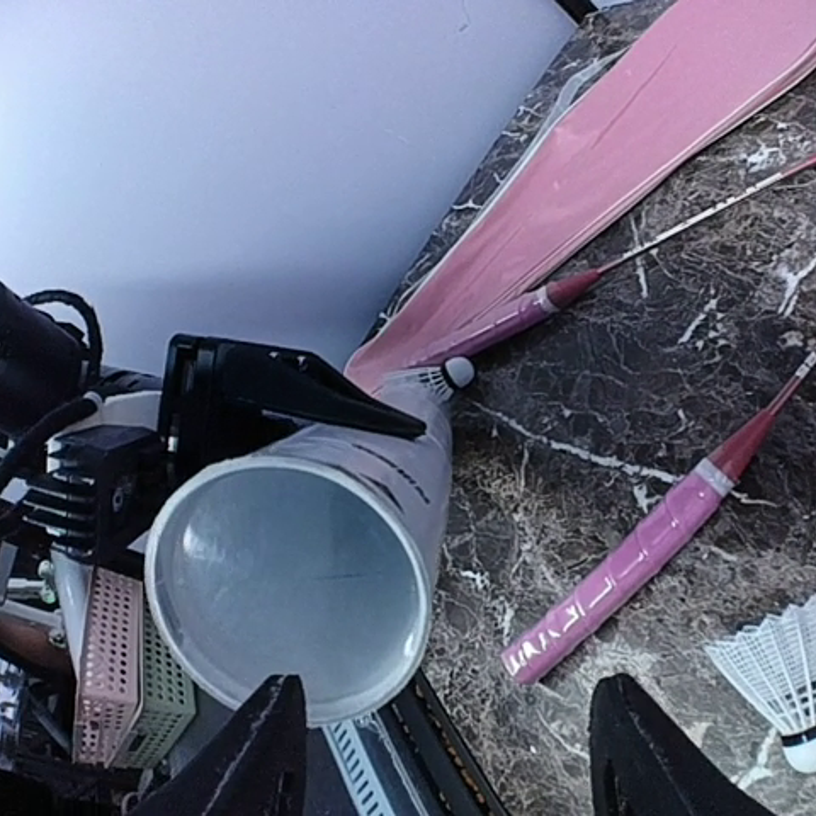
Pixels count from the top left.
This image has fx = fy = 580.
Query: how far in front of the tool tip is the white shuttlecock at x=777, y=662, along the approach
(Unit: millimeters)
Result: approximately 71 mm
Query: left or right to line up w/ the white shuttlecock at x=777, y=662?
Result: right
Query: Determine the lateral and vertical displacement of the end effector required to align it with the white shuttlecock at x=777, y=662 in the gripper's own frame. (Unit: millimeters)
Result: right by 134 mm, down by 90 mm
